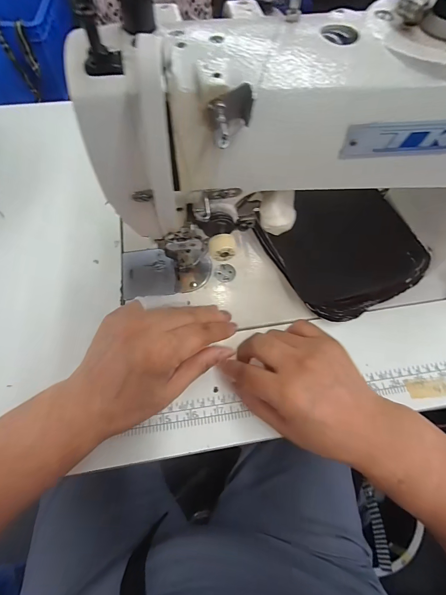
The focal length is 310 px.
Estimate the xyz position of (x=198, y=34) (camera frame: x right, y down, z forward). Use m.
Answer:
(-0.013, -0.141, 0.167)

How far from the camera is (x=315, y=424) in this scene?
0.749 feet

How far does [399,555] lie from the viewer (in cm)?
63.7

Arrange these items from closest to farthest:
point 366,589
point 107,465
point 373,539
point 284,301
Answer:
point 107,465 → point 284,301 → point 366,589 → point 373,539

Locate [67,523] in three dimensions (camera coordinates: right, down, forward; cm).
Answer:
(-20.2, 29.4, 40.6)

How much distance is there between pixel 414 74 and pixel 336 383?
198 millimetres

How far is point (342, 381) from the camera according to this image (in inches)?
9.50

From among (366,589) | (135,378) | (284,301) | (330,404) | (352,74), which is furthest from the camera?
(366,589)

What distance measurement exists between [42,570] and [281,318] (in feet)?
1.41

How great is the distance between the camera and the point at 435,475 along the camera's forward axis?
0.713 ft

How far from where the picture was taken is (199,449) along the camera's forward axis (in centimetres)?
27.6

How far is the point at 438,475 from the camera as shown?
0.712 ft

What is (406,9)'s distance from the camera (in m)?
0.17

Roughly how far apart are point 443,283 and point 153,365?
34.5cm

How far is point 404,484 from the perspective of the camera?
0.22 m

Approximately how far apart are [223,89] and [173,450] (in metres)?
0.27

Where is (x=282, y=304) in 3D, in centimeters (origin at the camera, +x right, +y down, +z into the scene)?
(6.5, 0.8, 34.4)

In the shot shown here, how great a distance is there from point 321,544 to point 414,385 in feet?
0.80

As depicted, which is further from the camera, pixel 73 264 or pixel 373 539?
pixel 373 539

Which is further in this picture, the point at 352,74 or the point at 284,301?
the point at 284,301

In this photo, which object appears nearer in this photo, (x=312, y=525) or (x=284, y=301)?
(x=284, y=301)

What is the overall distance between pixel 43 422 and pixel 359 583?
16.71 inches

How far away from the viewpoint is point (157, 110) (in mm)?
165
